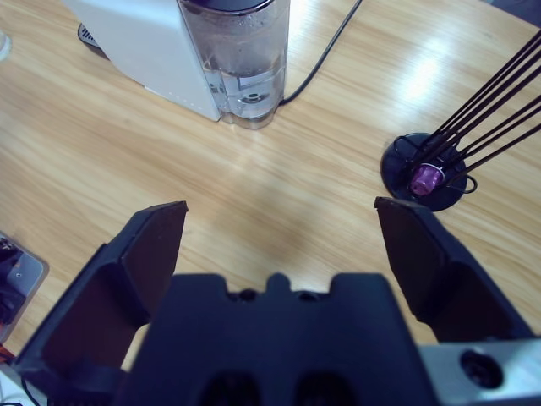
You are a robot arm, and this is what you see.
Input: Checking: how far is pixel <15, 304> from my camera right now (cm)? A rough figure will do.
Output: 29 cm
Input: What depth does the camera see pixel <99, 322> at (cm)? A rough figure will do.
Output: 7 cm
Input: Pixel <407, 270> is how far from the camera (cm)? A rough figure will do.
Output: 10 cm
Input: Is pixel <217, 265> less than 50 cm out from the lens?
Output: yes
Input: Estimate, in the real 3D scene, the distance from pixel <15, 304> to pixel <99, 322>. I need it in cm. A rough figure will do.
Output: 36 cm
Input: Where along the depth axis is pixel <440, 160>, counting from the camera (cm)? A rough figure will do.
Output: 33 cm
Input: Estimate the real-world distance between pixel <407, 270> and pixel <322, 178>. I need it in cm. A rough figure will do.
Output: 25 cm
